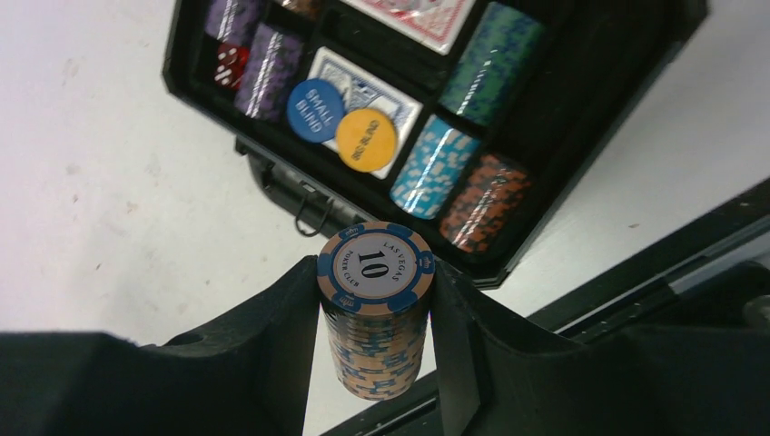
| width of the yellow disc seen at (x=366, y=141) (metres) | 0.048 |
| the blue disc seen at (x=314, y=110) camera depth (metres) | 0.309 |
